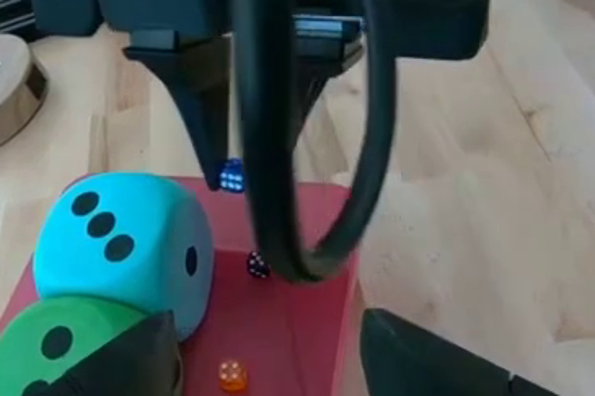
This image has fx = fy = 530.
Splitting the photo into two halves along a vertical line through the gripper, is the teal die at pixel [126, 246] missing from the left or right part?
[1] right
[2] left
1
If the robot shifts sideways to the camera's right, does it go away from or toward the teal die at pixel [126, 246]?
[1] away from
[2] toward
1
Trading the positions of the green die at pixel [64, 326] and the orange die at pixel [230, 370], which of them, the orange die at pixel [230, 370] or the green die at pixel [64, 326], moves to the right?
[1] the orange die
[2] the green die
2
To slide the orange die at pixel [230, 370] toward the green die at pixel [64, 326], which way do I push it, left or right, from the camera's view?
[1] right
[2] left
2
